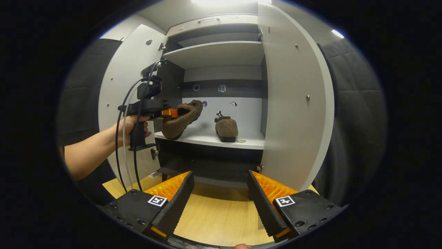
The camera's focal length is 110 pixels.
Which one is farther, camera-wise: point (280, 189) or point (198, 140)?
point (198, 140)

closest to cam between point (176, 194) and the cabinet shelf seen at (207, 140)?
point (176, 194)

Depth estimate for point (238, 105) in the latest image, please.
0.619 metres

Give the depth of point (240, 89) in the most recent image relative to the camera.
0.597 metres

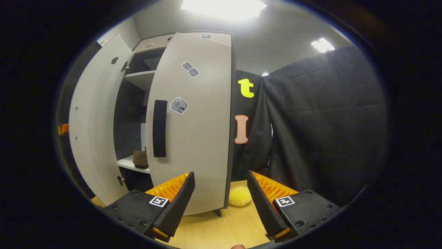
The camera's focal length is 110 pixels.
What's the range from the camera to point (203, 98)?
0.306 metres

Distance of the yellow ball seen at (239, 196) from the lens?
0.474 metres

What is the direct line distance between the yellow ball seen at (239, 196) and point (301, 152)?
0.646 metres

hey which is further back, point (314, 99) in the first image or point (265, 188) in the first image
point (314, 99) in the first image

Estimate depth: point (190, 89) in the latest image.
0.289 metres

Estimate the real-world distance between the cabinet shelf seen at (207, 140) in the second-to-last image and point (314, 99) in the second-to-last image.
0.371 metres

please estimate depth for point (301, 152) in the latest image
0.722 metres

